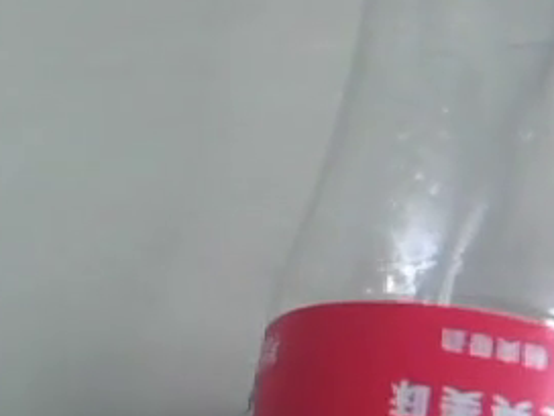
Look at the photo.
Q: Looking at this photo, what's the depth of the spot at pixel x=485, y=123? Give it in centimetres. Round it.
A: Maybe 21 centimetres.
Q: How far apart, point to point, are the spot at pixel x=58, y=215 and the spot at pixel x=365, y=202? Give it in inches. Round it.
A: I'd say 3 inches.
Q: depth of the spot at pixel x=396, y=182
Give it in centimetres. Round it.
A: 21 centimetres from the camera.
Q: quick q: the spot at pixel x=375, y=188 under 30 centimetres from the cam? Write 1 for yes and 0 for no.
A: 1
